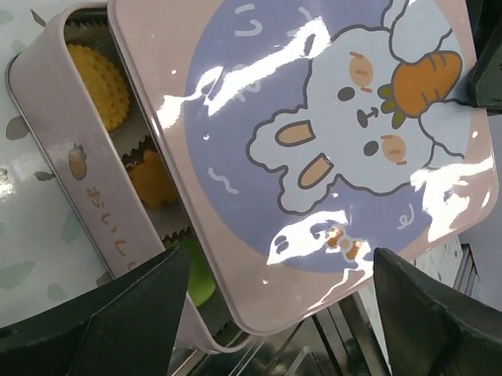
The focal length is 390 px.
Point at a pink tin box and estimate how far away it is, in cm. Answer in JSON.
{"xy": [295, 77], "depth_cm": 18.4}
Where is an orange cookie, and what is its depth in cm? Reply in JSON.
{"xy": [152, 184], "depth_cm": 20.9}
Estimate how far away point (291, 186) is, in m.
0.189
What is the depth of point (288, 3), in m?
0.180
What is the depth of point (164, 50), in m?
0.161
